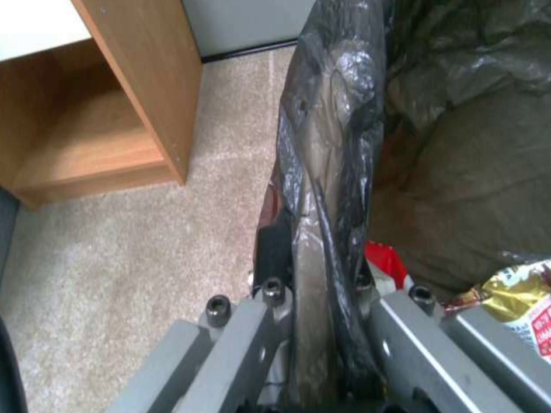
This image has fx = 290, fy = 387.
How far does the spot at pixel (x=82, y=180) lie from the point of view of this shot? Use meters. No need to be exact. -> 0.64 meters
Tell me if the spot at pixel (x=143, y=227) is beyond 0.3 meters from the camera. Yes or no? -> yes
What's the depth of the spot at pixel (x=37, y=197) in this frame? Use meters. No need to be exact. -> 0.66 meters
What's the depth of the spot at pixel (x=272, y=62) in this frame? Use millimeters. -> 742 millimeters
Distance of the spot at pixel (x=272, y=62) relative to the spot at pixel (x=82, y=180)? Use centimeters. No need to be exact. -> 50 centimeters
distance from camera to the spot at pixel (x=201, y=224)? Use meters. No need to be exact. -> 0.59 meters
